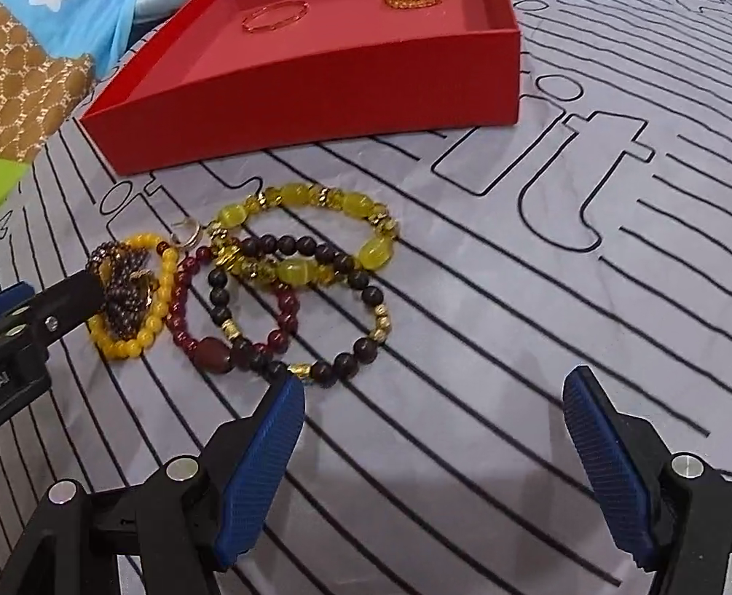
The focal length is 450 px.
Operator: How far does the surface at column 196, row 184 sit from the surface at column 124, row 309? (in millimetres)
Robot: 81
Operator: Estimate depth: the surface at column 486, row 261. (in millimetres)
Robot: 163
Operator: How much distance separates the camera from the surface at column 369, row 418? (in millimetres)
Robot: 144
Operator: What's the camera's distance to the surface at column 633, row 483? (in millimetres)
Robot: 67
Operator: Are the camera and the surface at column 689, row 86 more than 110 millimeters apart?
Robot: Yep
Operator: Estimate the distance from the camera to the surface at column 124, row 309. (in millimetres)
Robot: 185
Operator: In this picture, how far from the camera is the surface at column 241, row 412? (in millimetres)
Robot: 156
